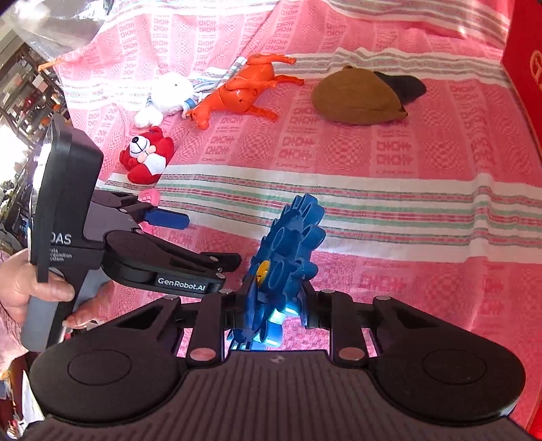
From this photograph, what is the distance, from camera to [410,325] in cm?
7.0

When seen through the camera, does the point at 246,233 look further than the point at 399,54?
No

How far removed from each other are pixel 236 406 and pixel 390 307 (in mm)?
63

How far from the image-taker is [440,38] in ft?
0.973

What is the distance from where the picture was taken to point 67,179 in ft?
0.315

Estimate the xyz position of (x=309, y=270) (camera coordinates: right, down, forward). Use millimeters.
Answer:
(16, 27, 133)

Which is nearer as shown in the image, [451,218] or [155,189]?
[451,218]

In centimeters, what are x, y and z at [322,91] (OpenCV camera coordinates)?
(5.2, -15.1, 27.0)

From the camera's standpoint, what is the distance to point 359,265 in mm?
204

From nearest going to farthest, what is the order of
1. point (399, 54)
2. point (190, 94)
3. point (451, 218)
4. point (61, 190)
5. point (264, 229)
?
1. point (61, 190)
2. point (451, 218)
3. point (264, 229)
4. point (399, 54)
5. point (190, 94)

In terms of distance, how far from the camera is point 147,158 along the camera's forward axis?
33.4 cm

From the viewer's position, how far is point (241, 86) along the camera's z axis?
0.289m

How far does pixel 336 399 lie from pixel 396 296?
16.5 cm

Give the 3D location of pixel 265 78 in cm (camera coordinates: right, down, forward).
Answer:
(-1.9, -19.7, 31.6)

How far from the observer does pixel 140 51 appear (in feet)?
1.385

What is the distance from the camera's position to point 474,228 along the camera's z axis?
0.166 m

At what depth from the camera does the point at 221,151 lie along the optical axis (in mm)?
318

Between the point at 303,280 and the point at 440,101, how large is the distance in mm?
281

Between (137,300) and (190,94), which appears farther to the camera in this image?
(190,94)

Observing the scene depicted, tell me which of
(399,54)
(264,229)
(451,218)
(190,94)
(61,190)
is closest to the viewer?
(61,190)

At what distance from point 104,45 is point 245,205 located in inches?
20.71

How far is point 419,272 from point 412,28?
0.453 meters

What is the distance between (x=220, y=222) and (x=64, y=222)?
0.585ft
